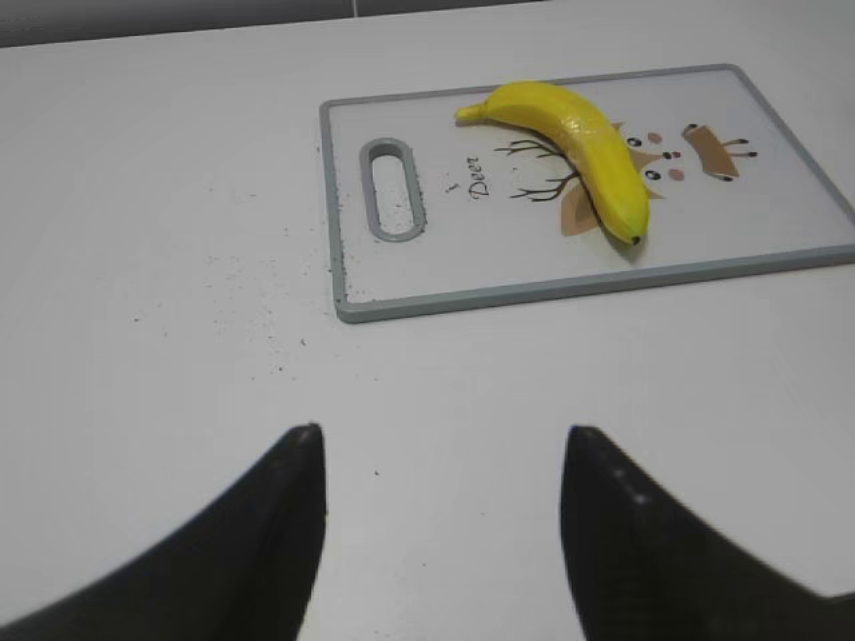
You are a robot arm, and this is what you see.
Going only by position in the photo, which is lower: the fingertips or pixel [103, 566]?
In the photo, pixel [103, 566] appears lower than the fingertips.
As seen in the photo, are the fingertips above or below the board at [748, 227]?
In the photo, the fingertips are below the board at [748, 227].
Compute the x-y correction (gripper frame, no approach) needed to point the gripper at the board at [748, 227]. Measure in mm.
You'd move 209 millimeters right and 36 millimeters down.
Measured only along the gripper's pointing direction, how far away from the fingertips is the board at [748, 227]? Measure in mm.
Close to 332 millimeters.
